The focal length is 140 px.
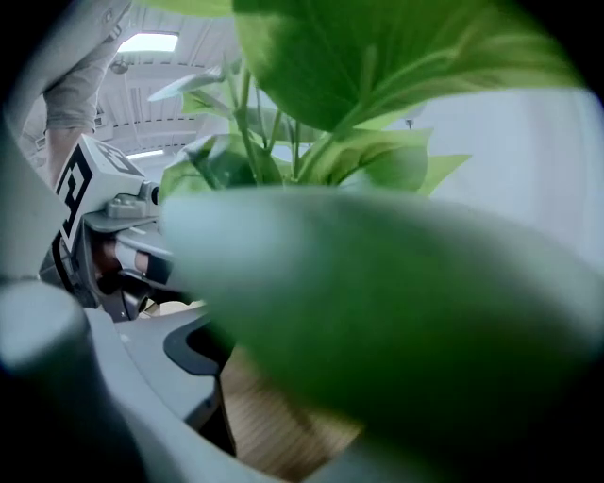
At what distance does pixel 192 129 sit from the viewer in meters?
2.256

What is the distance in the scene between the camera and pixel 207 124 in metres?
2.009

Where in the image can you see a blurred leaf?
(377,311)

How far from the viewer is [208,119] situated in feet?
6.240
